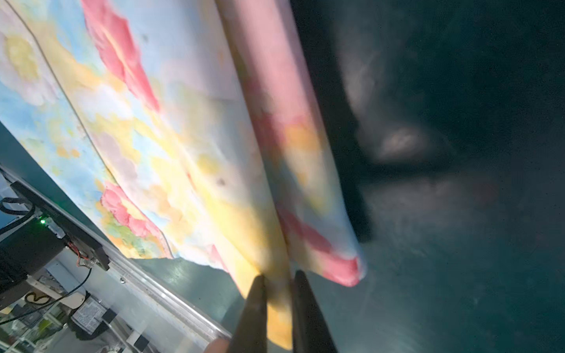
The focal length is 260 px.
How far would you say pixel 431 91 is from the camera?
0.068m

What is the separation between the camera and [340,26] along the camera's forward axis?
0.067 meters

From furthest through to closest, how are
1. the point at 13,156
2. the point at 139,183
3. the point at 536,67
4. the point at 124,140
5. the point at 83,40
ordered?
the point at 13,156 → the point at 139,183 → the point at 124,140 → the point at 83,40 → the point at 536,67

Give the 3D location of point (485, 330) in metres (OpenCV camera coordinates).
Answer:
(0.079, 0.055, 0.115)

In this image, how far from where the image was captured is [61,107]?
0.132m

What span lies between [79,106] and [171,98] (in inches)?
3.23

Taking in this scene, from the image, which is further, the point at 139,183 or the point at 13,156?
the point at 13,156

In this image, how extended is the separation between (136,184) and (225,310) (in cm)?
16.7

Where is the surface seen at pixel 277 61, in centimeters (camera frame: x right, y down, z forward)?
(-0.1, -3.0, 7.0)

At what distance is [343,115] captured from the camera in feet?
0.274

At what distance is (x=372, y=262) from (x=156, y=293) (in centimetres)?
34.6

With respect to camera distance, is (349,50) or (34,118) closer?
(349,50)

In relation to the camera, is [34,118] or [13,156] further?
[13,156]

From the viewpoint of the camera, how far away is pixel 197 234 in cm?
15.3

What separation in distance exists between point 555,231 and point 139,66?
0.413 ft

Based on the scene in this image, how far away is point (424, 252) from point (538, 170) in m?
0.046

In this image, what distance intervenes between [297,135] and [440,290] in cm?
8.4

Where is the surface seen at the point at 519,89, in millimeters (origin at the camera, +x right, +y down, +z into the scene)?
(54, -19, 60)

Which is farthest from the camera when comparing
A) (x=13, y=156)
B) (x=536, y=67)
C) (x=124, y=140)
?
(x=13, y=156)

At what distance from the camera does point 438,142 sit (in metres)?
0.076

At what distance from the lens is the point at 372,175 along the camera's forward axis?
0.093m

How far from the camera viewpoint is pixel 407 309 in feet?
0.429

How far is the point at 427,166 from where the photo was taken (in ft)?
0.269
